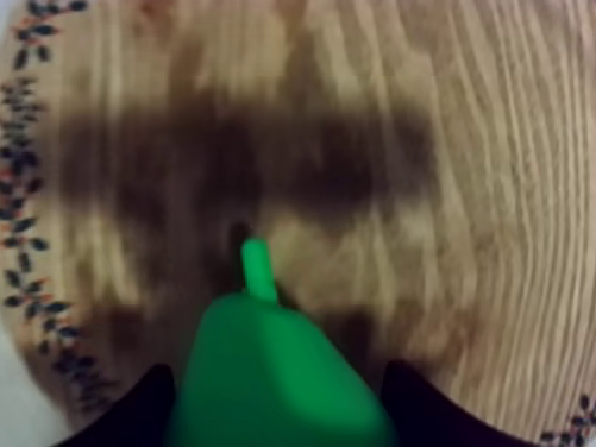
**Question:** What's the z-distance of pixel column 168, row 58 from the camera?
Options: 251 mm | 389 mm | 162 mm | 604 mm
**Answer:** 162 mm

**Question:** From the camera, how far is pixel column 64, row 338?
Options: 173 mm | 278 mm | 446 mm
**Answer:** 173 mm

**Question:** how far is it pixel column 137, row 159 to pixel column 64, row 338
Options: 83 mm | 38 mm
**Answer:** 83 mm

